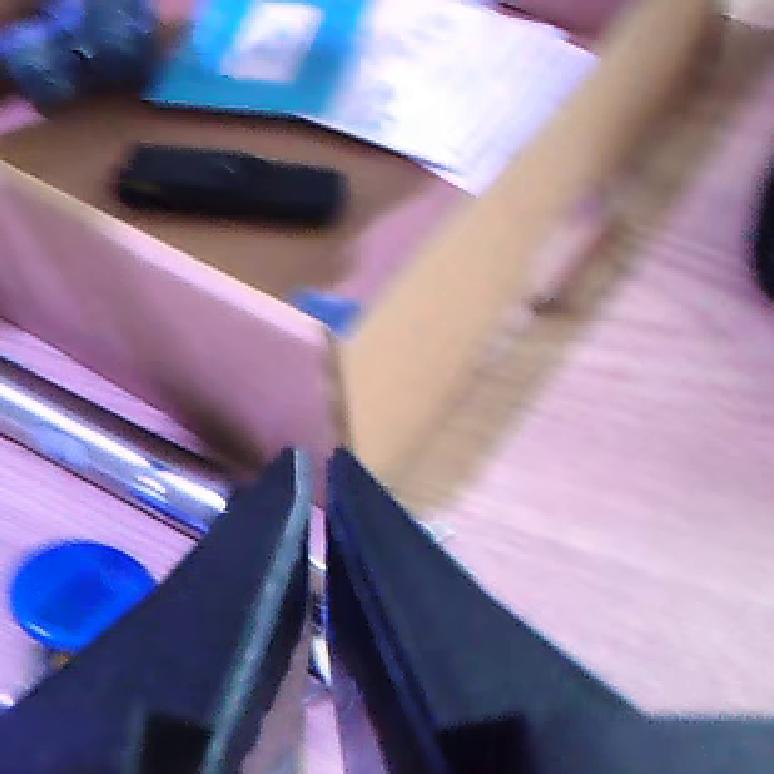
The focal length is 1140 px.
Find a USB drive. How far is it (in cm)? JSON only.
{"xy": [226, 181], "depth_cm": 33.7}
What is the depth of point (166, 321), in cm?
25.4
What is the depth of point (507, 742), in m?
0.06
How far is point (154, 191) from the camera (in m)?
0.34
